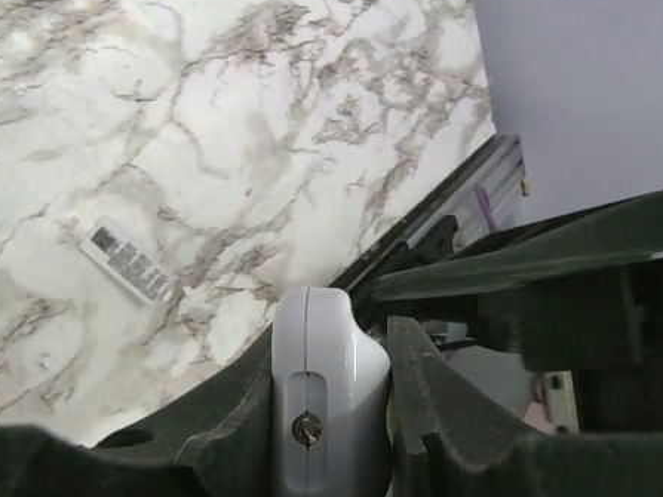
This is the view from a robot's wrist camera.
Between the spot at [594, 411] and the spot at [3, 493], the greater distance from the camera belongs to the spot at [594, 411].
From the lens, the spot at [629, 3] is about 599 mm away.
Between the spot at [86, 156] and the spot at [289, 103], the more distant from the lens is the spot at [289, 103].
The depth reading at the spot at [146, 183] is 353 mm.
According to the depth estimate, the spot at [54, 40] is 308 mm from the camera.
